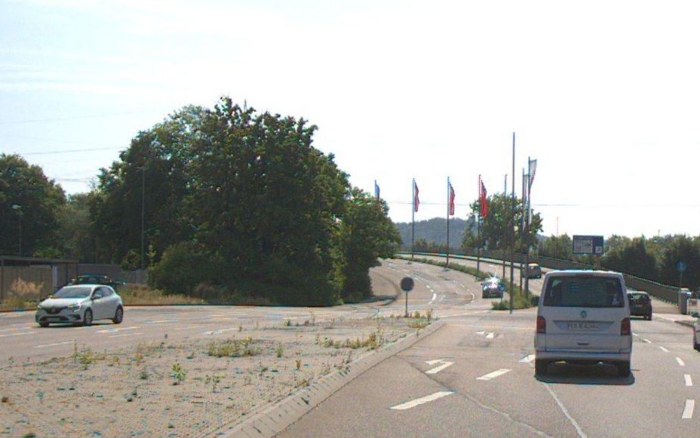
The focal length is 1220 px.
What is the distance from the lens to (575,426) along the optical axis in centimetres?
1386

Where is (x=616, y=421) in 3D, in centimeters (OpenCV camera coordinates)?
(320, 232, 1432)

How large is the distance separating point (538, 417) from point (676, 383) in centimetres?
706

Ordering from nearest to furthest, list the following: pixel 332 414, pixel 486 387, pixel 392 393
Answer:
pixel 332 414 → pixel 392 393 → pixel 486 387

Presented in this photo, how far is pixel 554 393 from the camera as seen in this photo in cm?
1843

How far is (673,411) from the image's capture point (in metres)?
15.8

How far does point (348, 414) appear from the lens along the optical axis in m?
15.0

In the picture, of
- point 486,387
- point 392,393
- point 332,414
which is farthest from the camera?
point 486,387

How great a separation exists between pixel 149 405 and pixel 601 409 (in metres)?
5.92

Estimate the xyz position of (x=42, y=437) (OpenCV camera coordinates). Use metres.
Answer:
(-2.66, 1.81, 10.83)

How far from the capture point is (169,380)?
682 inches

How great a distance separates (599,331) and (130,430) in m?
12.4

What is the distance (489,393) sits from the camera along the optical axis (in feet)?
59.8

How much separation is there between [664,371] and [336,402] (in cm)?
1004

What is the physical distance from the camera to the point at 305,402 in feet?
50.4

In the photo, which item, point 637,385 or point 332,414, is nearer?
point 332,414

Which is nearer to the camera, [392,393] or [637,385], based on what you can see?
[392,393]

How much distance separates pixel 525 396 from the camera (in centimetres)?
1805

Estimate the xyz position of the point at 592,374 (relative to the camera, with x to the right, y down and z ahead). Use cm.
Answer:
(458, 280, 2265)

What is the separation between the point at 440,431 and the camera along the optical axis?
13136 mm

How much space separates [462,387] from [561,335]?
11.0ft

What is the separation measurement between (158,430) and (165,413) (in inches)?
70.2
